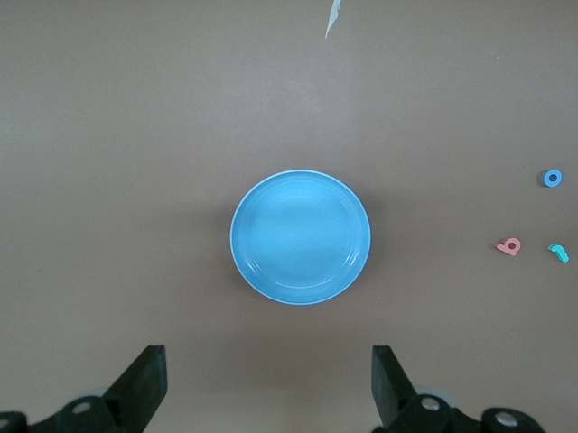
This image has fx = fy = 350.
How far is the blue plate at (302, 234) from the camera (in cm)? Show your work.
Physical size ≈ 19.6 cm
Edge pixels: (230, 237), (369, 237)
Size in the image = 369 - 230 = 139 px
Depth = focal length · physical size / size in the image = 350 · 19.6 / 139 = 49.4 cm
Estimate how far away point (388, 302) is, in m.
0.539
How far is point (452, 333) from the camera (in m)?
0.550
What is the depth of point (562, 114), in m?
0.477
